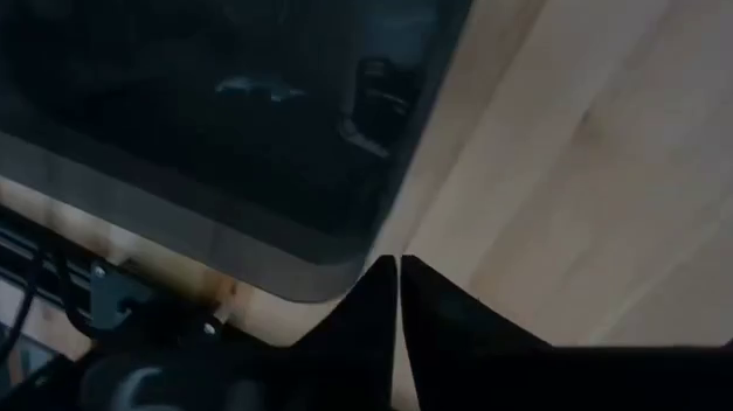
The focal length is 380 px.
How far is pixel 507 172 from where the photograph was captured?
0.234 meters

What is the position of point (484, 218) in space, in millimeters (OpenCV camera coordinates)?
(79, 9, 251)

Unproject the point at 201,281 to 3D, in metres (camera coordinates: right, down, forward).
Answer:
(-0.145, 0.067, 0.331)

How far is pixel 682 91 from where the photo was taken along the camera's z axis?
19.4cm

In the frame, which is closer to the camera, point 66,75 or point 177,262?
point 66,75

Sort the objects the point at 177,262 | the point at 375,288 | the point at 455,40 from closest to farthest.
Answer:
the point at 375,288
the point at 455,40
the point at 177,262

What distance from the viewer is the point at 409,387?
33.9cm

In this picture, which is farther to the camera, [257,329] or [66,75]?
[257,329]

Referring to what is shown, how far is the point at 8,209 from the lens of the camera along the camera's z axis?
0.339 metres

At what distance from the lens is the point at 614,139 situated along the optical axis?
21.2 cm

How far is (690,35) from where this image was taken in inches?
7.19

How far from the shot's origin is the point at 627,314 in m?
0.261

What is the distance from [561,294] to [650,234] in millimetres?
68

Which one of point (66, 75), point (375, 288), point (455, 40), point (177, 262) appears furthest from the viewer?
point (177, 262)

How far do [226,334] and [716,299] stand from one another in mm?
373

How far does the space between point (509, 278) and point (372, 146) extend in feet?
0.449

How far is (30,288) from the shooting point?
35.8 centimetres

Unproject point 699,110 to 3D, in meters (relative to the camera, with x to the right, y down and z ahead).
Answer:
(0.175, -0.050, 0.197)

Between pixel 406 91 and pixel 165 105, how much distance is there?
154 millimetres

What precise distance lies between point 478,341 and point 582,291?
0.243 m

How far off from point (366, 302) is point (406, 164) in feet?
0.550

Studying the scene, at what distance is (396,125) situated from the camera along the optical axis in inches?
8.74

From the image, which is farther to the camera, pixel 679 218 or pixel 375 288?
pixel 679 218
